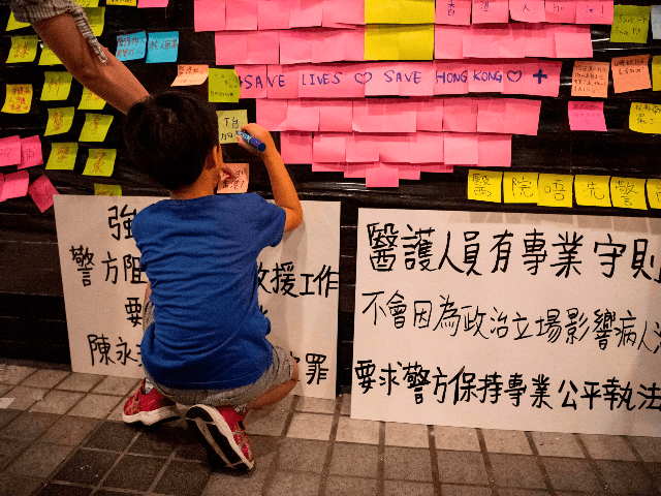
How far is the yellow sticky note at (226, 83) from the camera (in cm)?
217.4
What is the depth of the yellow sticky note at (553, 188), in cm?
209.4
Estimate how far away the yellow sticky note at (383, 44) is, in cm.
201.4
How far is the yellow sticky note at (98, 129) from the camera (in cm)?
238.9
